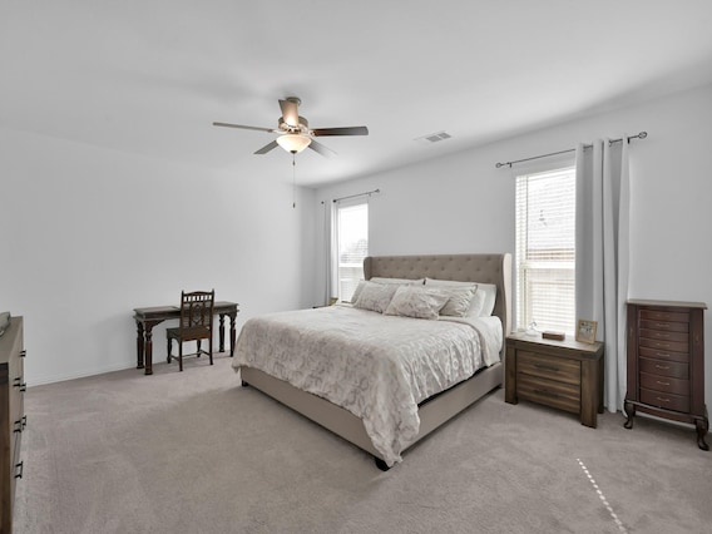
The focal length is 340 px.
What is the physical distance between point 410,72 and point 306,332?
2177 millimetres

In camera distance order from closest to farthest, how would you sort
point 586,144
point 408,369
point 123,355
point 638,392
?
point 408,369 → point 638,392 → point 586,144 → point 123,355

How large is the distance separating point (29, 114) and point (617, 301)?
18.4 ft

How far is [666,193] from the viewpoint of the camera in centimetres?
301

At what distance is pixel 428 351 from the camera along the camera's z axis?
2599 mm

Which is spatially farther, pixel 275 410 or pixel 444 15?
pixel 275 410

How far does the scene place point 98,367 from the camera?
3982 millimetres

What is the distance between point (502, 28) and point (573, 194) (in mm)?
2049

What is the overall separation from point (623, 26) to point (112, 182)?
5.01 metres

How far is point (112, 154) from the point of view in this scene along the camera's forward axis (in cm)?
408

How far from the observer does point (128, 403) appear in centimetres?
315

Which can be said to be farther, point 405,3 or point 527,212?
point 527,212

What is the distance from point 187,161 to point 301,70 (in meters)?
2.87

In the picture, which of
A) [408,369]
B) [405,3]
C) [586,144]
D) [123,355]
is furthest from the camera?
[123,355]

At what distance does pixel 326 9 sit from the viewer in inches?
74.5

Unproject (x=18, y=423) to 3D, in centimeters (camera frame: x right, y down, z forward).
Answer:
(-200, 92, 193)

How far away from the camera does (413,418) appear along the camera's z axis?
2.21 metres

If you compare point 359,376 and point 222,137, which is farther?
point 222,137

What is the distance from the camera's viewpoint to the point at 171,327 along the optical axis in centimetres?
456

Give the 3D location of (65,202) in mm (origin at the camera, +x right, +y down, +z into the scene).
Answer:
(-3338, -740, 3776)

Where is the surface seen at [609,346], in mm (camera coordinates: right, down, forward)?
(2204, 696, 3129)

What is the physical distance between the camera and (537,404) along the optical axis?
10.6ft

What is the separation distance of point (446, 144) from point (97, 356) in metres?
4.88
